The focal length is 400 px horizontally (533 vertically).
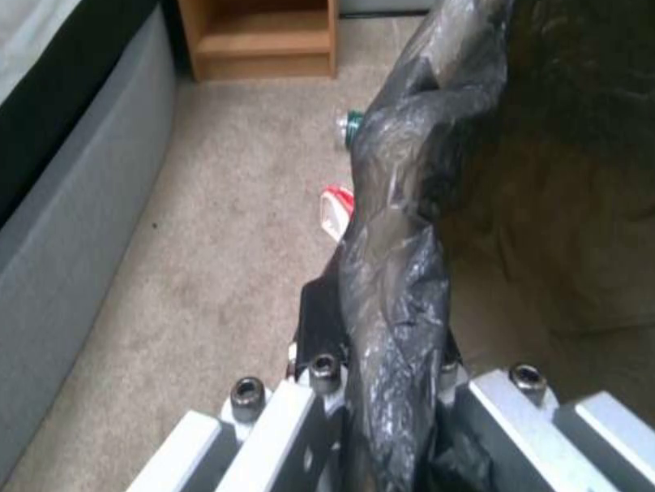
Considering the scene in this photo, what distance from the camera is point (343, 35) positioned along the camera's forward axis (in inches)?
51.16

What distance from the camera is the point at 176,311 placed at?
0.736m

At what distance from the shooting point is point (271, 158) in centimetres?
96.6

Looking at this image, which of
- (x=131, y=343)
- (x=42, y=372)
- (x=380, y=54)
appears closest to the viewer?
(x=42, y=372)

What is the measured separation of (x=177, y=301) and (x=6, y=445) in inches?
11.44

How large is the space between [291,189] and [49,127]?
451 millimetres

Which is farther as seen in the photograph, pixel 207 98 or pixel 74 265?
pixel 207 98

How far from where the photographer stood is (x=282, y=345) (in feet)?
2.224

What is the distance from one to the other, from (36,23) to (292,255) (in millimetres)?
475

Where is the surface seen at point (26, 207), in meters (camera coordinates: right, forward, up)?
(-0.434, 0.575, 0.041)

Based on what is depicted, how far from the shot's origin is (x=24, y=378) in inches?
22.32

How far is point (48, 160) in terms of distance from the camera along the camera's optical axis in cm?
62.7

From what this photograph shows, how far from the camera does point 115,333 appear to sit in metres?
0.715

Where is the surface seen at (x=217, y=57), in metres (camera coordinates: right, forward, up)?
(-0.313, 1.152, 0.402)

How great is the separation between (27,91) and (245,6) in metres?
0.848

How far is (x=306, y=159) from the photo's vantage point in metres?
0.955

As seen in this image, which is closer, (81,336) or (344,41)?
(81,336)

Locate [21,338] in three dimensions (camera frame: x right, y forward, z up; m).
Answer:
(-0.429, 0.556, -0.098)

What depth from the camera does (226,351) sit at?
2.243 ft

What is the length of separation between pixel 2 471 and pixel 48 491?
0.202 ft

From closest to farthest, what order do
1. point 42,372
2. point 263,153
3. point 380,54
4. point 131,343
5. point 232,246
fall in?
point 42,372
point 131,343
point 232,246
point 263,153
point 380,54

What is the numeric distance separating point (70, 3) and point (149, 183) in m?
0.334

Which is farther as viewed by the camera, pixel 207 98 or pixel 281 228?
pixel 207 98
